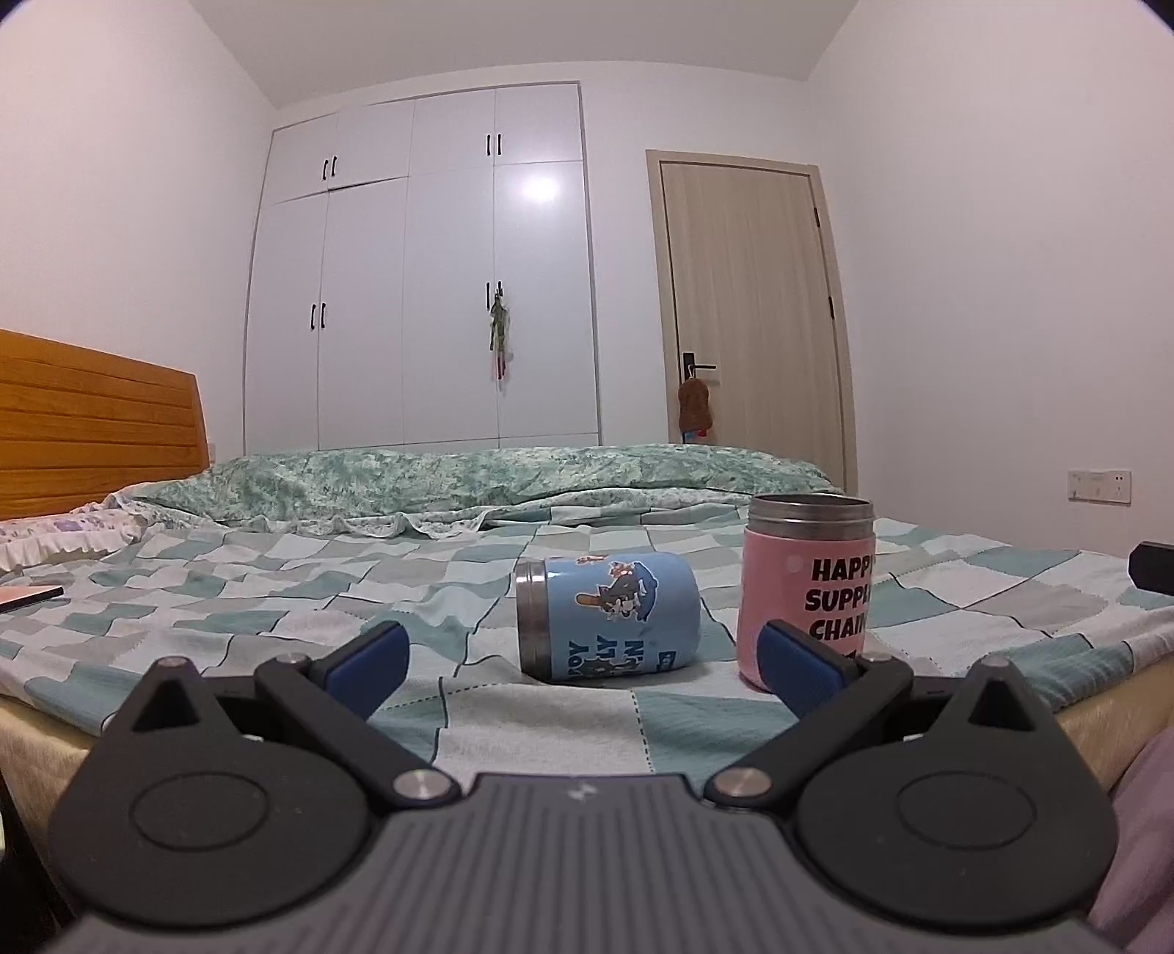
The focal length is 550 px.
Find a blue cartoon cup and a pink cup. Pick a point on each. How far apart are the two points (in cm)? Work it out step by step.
Blue cartoon cup: pixel (610, 621), depth: about 32.5 cm
Pink cup: pixel (808, 588), depth: about 27.9 cm
Difference across the image: about 10.9 cm
Depth difference = 32.5 - 27.9 = 4.6 cm
Total distance = sqrt(difference across the image^2 + depth difference^2) = sqrt(10.9^2 + 4.6^2) = 11.8 cm
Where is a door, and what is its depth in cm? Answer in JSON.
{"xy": [749, 316], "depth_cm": 236.5}
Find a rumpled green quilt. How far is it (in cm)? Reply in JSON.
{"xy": [478, 478], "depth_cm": 121.5}
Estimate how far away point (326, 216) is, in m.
2.260
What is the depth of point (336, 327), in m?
2.290
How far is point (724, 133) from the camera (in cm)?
232.2
